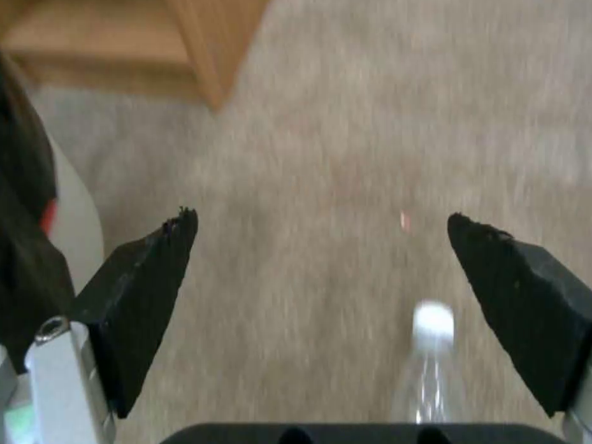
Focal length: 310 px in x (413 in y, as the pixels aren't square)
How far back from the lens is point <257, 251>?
That's 35.4 cm.

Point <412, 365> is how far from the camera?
27.2 cm.

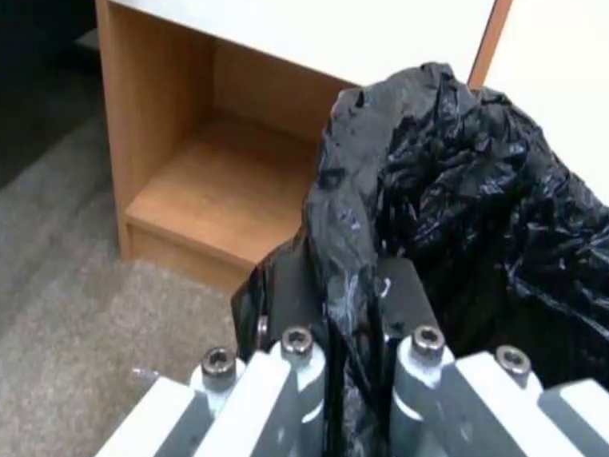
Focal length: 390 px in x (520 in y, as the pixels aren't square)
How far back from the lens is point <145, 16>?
That's 46.8 cm.

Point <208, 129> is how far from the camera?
69.7 cm.

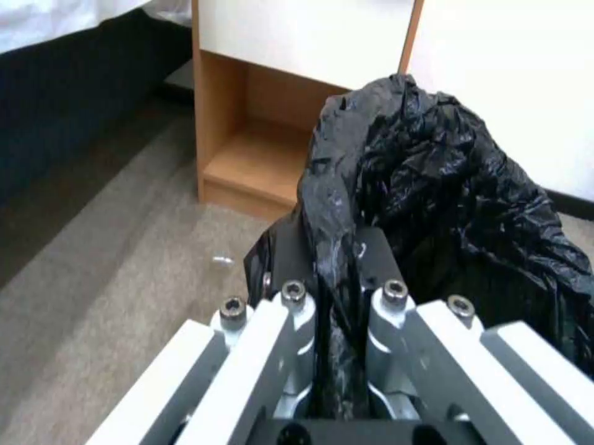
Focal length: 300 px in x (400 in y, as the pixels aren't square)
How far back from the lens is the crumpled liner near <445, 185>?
That's 15.3 cm.

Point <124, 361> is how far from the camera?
46.8 cm.

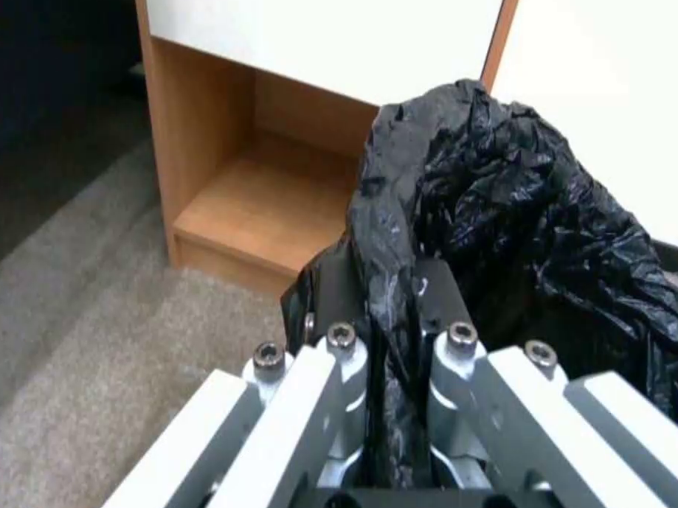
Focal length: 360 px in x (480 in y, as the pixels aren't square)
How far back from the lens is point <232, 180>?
That's 62.7 cm.

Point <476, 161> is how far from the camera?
14.6 cm.

